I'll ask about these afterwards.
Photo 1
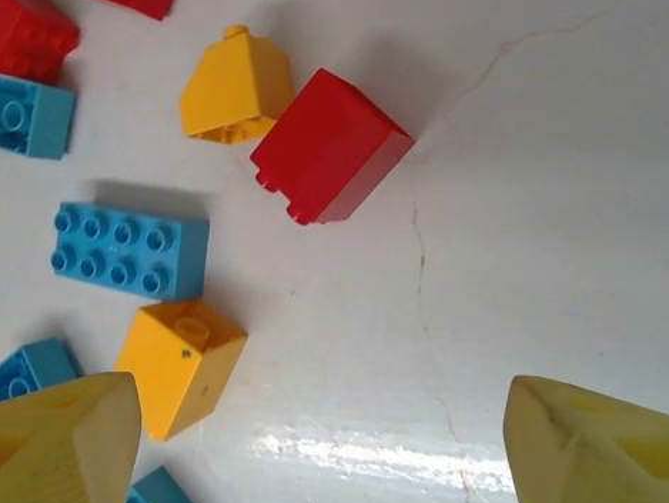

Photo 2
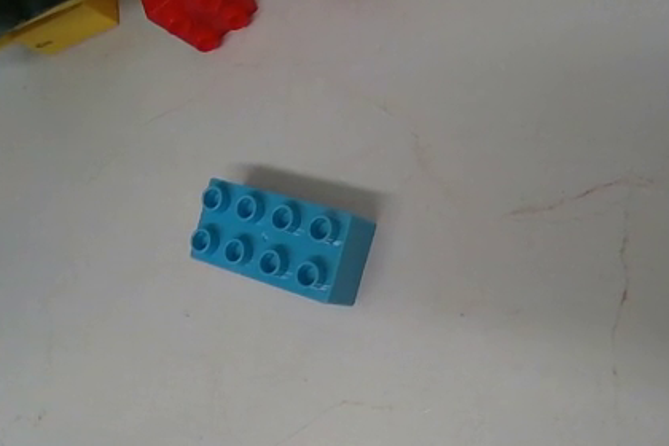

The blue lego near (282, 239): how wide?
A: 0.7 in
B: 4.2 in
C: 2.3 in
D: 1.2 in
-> D
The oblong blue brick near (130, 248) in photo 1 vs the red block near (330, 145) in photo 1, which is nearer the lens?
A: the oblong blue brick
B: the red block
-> B
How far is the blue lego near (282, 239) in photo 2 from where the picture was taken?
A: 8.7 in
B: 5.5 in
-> A
